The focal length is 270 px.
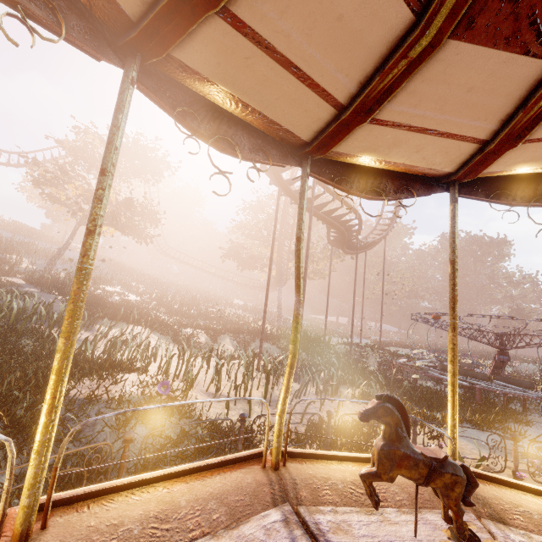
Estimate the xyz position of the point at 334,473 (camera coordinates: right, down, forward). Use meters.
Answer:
(0.64, 2.05, 2.73)

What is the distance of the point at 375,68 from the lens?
202cm

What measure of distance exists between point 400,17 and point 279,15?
76 centimetres

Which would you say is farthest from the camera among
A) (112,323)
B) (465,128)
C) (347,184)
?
(112,323)

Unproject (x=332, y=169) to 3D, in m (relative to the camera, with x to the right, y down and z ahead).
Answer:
(0.79, -1.31, 3.50)

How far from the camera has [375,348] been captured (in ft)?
90.5

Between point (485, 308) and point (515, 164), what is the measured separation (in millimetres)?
85414

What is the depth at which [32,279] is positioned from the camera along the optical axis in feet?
71.3

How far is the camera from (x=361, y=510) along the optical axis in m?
2.35

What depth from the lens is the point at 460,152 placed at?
111 inches

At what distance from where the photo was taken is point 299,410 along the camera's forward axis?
8.70 meters

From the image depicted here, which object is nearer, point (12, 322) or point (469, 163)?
point (469, 163)

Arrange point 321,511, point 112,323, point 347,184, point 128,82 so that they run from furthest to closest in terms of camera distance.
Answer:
point 112,323 > point 347,184 > point 321,511 > point 128,82

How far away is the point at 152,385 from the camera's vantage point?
7.10 metres

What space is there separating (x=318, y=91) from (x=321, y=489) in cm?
354

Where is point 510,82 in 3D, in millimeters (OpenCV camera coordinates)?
(1791, -1411, 2029)

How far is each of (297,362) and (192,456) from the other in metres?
6.46

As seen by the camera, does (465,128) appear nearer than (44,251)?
Yes

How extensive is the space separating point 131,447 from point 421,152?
7.04 metres

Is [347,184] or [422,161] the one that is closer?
[422,161]

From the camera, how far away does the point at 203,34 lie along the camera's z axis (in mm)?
1919

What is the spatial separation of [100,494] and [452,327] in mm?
3686

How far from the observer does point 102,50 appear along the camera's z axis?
7.03 feet
